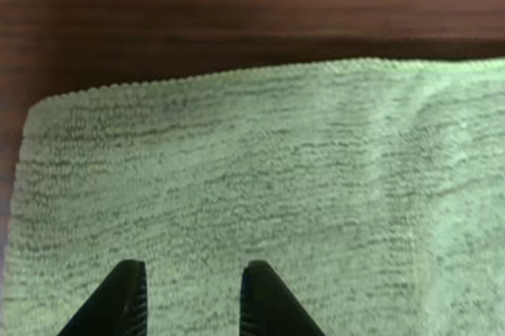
- Distance of the lime-green cloth at (452, 193) from the gripper fingertips?
- 13.4 cm
